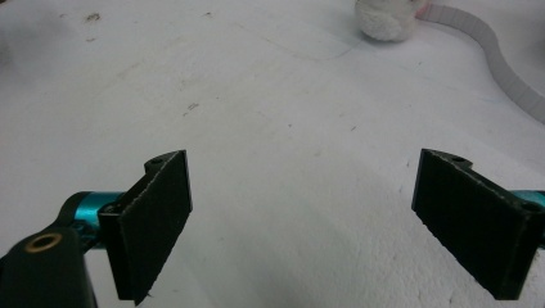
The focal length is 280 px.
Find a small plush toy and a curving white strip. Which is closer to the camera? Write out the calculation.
Small plush toy: pixel (387, 21), depth ≈ 21.7 cm
Curving white strip: pixel (445, 16), depth ≈ 24.3 cm
Depths: 21.7 < 24.3
Closer to the camera: small plush toy
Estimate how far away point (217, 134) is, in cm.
20.3
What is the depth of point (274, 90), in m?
0.223
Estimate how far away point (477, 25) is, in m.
0.227
